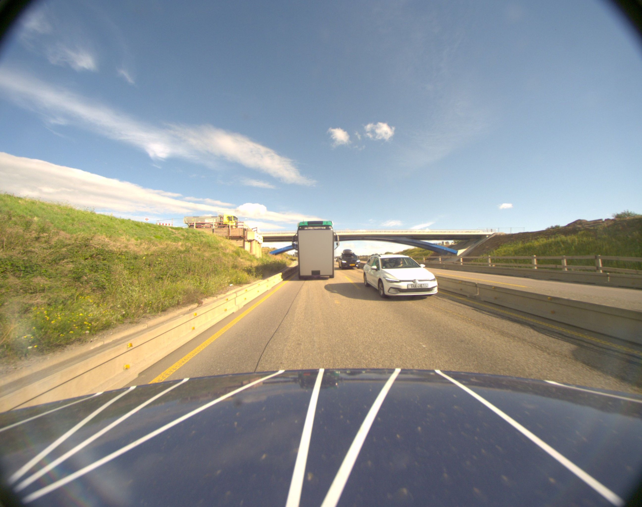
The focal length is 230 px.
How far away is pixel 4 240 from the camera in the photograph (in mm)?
8358

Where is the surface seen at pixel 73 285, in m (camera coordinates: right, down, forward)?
(-8.57, 1.00, 7.76)

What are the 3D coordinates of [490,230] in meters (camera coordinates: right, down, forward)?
(50.75, -7.58, 67.89)

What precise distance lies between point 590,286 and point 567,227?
55.8 m

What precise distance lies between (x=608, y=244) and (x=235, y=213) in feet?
195

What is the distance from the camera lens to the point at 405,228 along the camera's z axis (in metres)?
66.3

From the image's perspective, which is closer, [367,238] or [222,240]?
[222,240]

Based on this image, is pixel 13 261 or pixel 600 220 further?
pixel 600 220

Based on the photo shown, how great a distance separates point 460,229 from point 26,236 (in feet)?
260

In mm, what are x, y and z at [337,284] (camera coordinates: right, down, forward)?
(864, 1598, 12590)

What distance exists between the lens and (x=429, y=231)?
67.6 meters

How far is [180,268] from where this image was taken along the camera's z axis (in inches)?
504

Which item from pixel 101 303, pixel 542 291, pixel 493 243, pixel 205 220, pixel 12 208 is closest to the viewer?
pixel 101 303

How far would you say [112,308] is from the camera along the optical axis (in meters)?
5.46

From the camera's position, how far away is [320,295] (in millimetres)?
9106

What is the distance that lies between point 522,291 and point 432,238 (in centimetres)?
7210

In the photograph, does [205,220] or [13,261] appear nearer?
[13,261]

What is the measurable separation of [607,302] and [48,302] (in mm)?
15365

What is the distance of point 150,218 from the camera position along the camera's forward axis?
42.6 metres

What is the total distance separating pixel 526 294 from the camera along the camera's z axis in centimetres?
803

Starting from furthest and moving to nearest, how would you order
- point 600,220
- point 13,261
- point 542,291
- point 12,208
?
point 600,220
point 12,208
point 542,291
point 13,261

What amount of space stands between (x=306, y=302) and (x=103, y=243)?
14.9m

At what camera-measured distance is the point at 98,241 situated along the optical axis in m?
14.2
